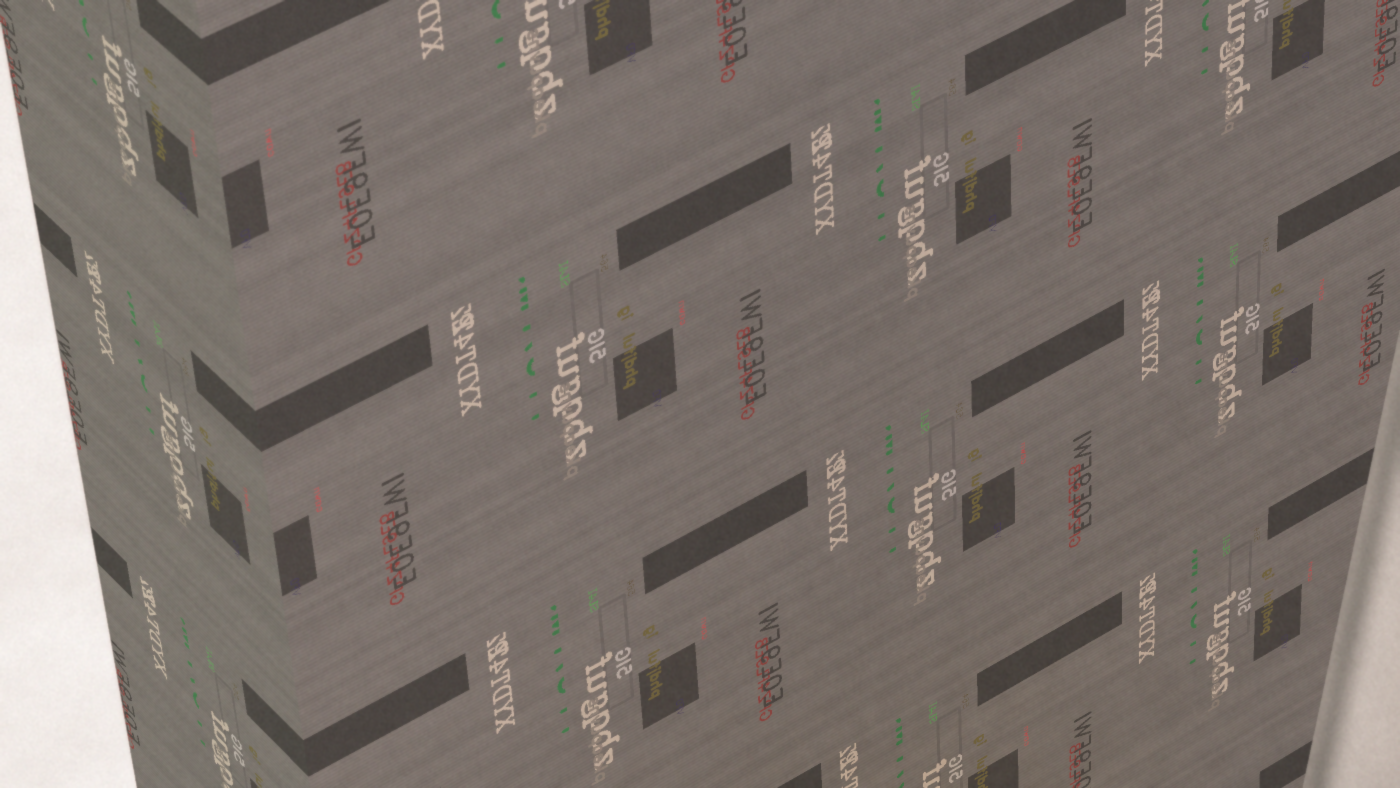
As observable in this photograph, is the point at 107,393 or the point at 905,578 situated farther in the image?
the point at 905,578

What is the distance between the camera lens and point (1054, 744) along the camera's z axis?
78.8cm

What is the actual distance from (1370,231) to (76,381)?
20.8 cm

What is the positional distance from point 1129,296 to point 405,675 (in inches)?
5.13

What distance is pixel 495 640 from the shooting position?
690 mm

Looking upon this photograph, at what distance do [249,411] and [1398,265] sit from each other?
0.218 meters

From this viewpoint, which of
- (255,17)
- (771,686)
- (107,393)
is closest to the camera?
(255,17)

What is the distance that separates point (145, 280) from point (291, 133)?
0.044m

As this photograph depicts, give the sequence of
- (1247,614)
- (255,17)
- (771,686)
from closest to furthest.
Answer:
(255,17) < (771,686) < (1247,614)

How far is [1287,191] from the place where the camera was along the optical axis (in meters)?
0.749

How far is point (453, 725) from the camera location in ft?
2.277

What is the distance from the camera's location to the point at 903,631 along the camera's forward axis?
2.452ft

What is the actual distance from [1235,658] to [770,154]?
172 millimetres

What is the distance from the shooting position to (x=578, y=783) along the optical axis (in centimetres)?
71.8

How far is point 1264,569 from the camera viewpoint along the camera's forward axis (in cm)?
79.8

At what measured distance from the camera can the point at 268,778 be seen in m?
0.695

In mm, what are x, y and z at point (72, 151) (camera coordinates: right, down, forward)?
(-83, -32, 651)

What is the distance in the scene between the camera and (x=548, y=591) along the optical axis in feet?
2.269

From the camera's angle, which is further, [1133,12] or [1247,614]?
[1247,614]

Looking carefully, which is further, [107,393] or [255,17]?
[107,393]

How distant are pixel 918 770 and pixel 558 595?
9.7 cm

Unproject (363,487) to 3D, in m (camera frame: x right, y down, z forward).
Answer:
(-0.045, 0.012, 0.657)

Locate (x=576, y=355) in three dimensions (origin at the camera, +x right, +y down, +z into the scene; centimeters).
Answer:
(-1.7, -0.5, 67.0)
